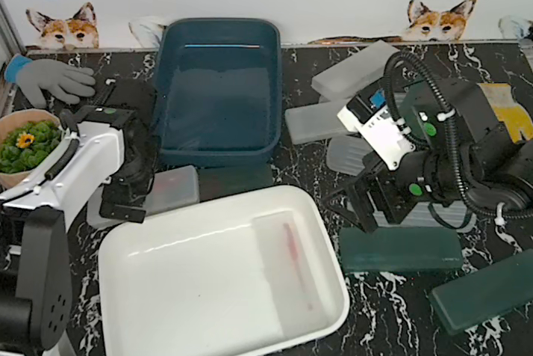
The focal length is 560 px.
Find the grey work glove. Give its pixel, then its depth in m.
(39, 78), 1.185 m
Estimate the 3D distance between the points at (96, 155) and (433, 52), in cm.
86.3
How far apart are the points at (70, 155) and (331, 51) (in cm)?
76.9
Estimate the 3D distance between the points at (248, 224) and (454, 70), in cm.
57.3
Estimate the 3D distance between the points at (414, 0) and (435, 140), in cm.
71.5
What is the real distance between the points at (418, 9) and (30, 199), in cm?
94.9
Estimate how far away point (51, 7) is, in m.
1.20
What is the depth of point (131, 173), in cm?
78.1
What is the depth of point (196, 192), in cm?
95.1
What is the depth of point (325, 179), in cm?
102.6
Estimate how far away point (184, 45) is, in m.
1.21
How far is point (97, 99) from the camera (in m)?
1.16
